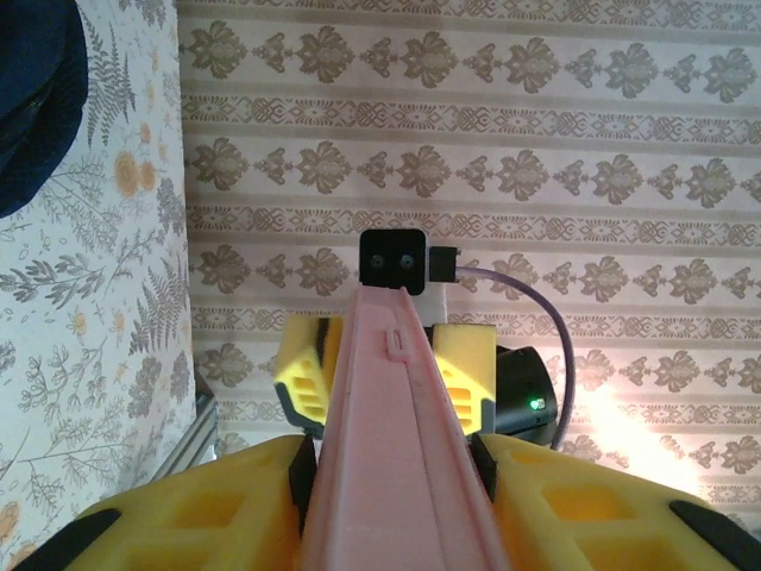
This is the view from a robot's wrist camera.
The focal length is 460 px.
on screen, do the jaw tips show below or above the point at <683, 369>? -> below
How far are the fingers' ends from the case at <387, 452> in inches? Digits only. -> 0.7
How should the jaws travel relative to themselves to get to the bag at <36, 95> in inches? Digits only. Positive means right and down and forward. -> [-6.1, -2.3, 5.8]
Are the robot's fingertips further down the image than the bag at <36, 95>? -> yes
